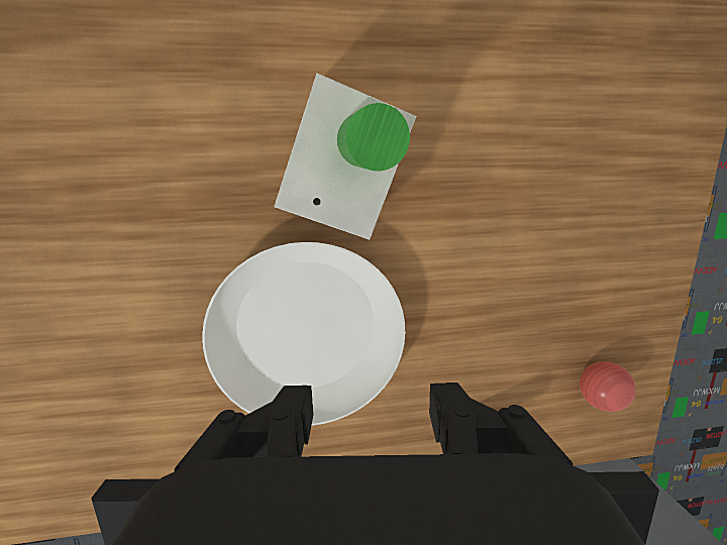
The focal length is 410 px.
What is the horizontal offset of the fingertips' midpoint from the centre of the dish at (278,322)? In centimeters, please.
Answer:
5.8 centimetres.
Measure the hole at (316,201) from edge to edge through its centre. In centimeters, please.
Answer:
0.5 centimetres.
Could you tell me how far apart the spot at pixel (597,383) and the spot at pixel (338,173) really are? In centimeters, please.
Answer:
28.6 centimetres.
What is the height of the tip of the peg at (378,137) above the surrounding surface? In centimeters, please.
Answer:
4.6 centimetres.
